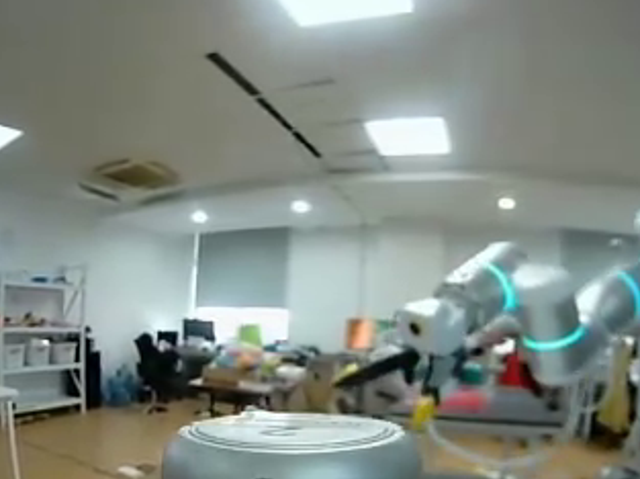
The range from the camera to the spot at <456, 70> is 249 cm.
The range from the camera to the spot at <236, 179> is 458 cm.
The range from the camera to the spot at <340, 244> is 559 cm.
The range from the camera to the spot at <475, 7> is 190 cm.
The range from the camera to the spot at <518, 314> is 61 cm.
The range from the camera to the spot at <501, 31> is 205 cm.
